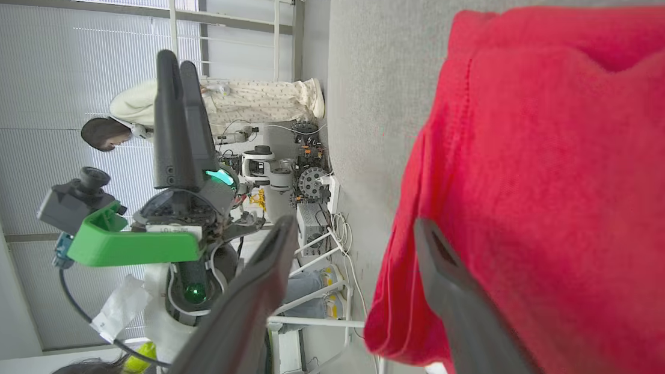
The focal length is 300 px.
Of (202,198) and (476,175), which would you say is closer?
(476,175)

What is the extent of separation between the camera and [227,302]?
0.072m

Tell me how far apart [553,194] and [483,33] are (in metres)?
0.066

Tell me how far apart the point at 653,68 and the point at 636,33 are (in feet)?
0.033

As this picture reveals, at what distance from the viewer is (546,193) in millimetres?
89

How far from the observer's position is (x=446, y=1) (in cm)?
15.3

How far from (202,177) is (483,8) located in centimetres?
18.5

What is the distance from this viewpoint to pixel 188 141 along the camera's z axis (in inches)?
7.55

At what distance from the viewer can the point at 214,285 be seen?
230mm

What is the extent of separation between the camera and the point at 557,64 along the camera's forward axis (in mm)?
86

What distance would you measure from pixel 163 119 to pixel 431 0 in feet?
0.572

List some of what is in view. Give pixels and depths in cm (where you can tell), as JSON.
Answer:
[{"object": "red fabric", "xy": [562, 192], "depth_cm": 8.5}, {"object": "person", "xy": [213, 104]}]

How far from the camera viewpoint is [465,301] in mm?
66

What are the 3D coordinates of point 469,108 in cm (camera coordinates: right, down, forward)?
(5.3, -3.1, 11.3)

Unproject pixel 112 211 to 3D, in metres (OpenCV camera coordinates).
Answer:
(-0.161, 0.018, 0.218)

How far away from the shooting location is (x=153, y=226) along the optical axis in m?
0.189

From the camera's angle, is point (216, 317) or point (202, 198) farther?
point (202, 198)
